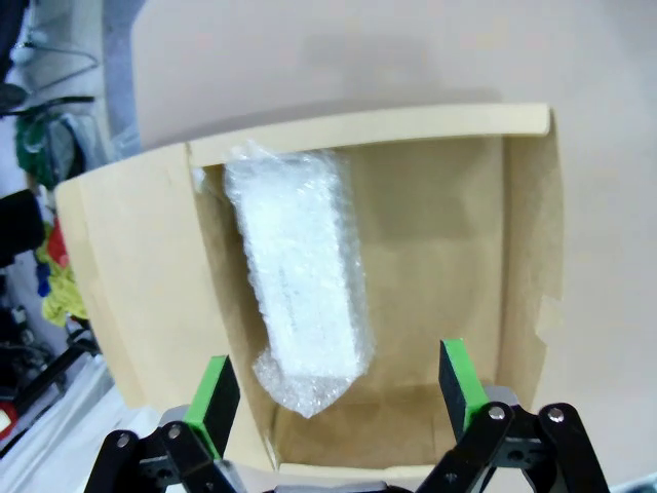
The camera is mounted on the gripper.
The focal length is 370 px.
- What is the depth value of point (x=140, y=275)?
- Approximately 23.5 cm
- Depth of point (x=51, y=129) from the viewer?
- Approximately 105.9 cm
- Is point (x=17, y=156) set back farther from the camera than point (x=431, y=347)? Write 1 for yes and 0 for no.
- 1
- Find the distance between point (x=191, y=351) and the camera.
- Approximately 23.2 cm
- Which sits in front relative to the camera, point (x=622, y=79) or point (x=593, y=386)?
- Point (x=622, y=79)
